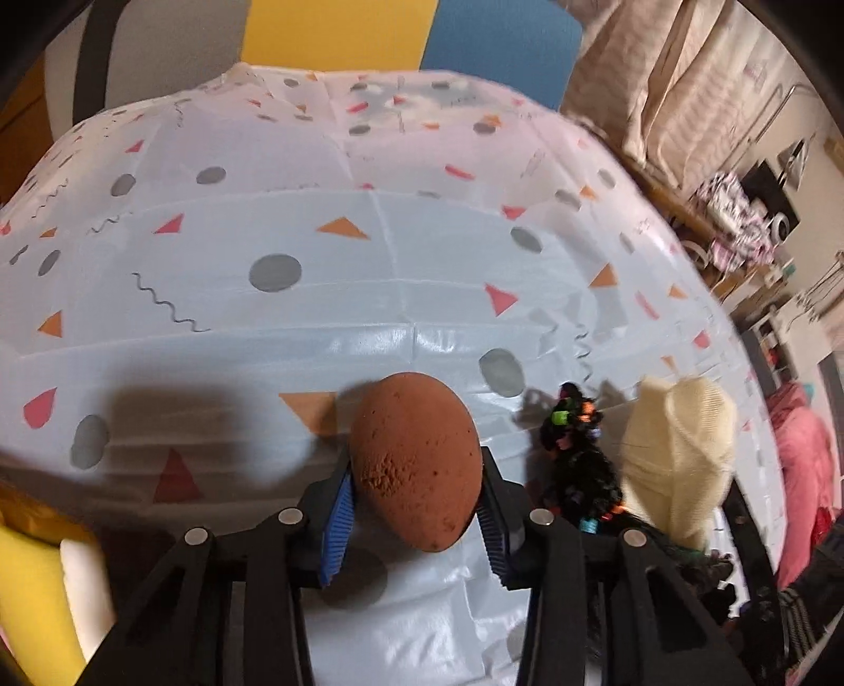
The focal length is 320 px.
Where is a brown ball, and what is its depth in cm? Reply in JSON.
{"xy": [414, 446], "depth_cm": 9.7}
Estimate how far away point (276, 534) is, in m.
0.07
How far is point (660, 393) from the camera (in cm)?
15.5
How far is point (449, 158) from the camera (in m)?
0.32
